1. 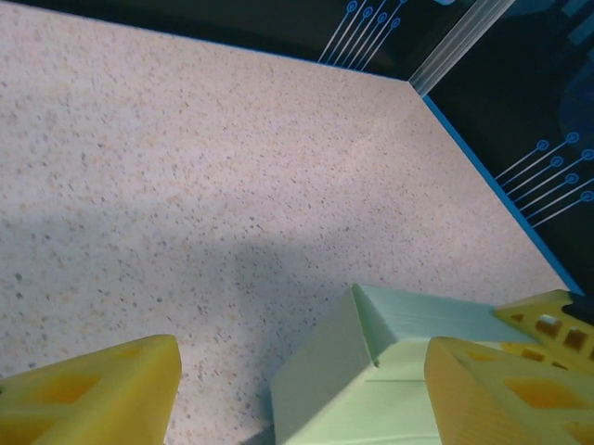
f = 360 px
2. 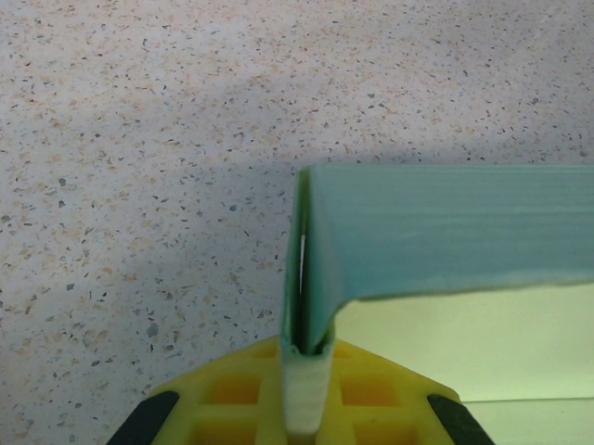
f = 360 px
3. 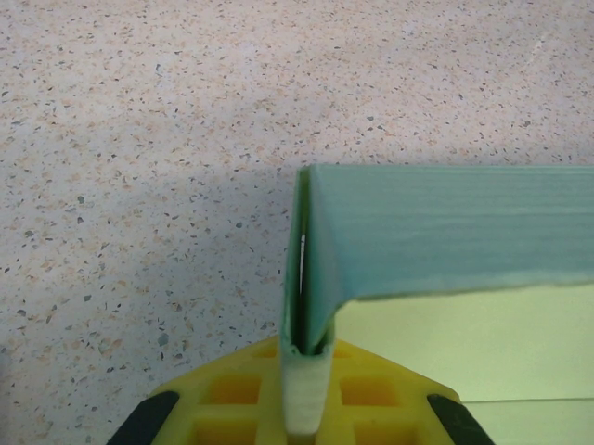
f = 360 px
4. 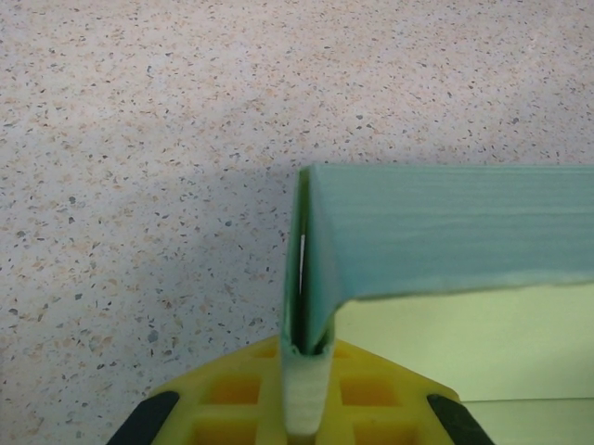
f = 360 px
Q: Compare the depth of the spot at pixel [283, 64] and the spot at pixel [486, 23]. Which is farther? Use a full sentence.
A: Comparing the spot at pixel [283, 64] with the spot at pixel [486, 23], the object at greater depth is the spot at pixel [486, 23].
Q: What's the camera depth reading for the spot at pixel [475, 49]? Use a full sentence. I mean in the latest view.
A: The spot at pixel [475, 49] lies at roughly 27.8 centimeters from the camera.
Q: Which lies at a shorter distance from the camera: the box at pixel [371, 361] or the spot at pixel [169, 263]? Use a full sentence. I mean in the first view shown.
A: Comparing the box at pixel [371, 361] with the spot at pixel [169, 263], the nearer to the camera is the box at pixel [371, 361].
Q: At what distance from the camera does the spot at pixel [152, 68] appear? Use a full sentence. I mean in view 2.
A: The spot at pixel [152, 68] sits 20.6 centimeters from the camera.
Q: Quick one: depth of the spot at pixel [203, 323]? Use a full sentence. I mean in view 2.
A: The z-distance from the camera to the spot at pixel [203, 323] is 14.5 centimeters.
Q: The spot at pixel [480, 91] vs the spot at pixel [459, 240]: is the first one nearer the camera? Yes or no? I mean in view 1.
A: No
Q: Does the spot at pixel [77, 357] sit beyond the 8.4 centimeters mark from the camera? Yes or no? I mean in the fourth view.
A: Yes
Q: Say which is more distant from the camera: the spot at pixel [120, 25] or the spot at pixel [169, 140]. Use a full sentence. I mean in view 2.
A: Seen from the camera, of the spot at pixel [120, 25] and the spot at pixel [169, 140] the further one is the spot at pixel [120, 25].
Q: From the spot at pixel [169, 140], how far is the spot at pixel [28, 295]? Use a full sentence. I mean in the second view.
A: The spot at pixel [169, 140] and the spot at pixel [28, 295] sit about 9.2 centimeters from each other.
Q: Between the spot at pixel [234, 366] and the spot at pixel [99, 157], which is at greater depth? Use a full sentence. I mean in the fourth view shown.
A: Comparing the spot at pixel [234, 366] with the spot at pixel [99, 157], the object at greater depth is the spot at pixel [99, 157].
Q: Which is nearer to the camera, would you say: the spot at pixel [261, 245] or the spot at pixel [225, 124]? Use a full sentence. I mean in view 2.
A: For the spot at pixel [261, 245] versus the spot at pixel [225, 124], closer to the camera is the spot at pixel [261, 245].
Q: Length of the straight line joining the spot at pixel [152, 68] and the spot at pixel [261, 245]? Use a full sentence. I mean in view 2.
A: The spot at pixel [152, 68] and the spot at pixel [261, 245] are 12.6 centimeters apart.
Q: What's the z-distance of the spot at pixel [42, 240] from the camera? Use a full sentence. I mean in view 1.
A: Looking through the camera, the spot at pixel [42, 240] is about 22.5 centimeters away.
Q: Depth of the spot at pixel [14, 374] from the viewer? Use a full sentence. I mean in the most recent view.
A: The spot at pixel [14, 374] has a depth from the camera of 14.2 centimeters.
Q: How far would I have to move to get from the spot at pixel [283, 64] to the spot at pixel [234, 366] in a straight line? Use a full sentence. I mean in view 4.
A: The distance of the spot at pixel [283, 64] from the spot at pixel [234, 366] is about 22.2 centimeters.
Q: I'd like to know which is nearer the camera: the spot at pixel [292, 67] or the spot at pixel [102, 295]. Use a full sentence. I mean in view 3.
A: Comparing the spot at pixel [292, 67] with the spot at pixel [102, 295], the nearer to the camera is the spot at pixel [102, 295].
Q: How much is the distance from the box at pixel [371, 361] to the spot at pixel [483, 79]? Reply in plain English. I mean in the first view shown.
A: Straight-line distance, the box at pixel [371, 361] to the spot at pixel [483, 79]: 70.8 centimeters.
